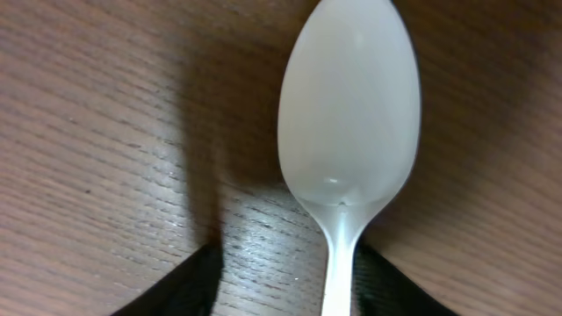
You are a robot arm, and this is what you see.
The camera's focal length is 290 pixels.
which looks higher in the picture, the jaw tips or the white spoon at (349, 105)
the white spoon at (349, 105)
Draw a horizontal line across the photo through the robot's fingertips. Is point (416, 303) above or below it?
below
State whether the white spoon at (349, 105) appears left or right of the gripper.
right
